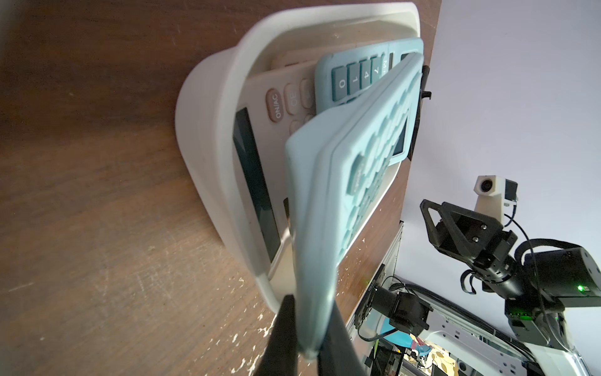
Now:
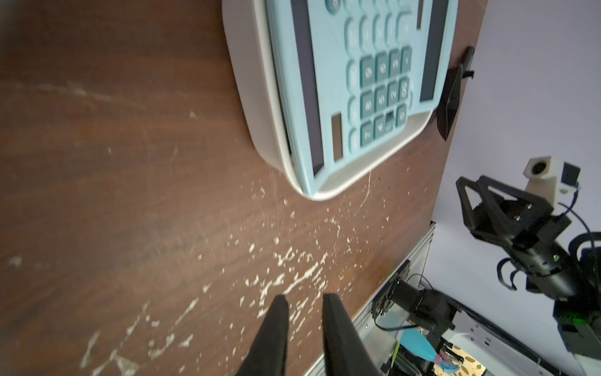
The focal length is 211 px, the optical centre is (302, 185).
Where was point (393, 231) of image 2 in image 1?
[369, 248]
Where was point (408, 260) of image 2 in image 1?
[382, 264]
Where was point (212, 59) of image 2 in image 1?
[169, 181]
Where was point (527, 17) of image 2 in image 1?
[472, 36]
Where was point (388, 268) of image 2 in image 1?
[366, 280]
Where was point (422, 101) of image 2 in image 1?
[394, 155]
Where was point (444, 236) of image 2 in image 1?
[411, 233]
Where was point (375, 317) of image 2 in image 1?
[358, 327]
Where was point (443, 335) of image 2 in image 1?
[420, 335]
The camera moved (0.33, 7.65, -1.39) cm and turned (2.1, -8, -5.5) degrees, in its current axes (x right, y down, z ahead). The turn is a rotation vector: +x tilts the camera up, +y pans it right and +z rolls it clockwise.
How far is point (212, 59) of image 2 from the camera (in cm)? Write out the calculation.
Same point in image 1: (169, 181)
Lens distortion: small, but non-square pixels can throw off triangulation
Depth ≈ 14.4 cm
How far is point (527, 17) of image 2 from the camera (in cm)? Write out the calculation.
Same point in image 1: (472, 36)
Lens distortion: small, but non-square pixels can throw off triangulation
Depth ≈ 47.3 cm
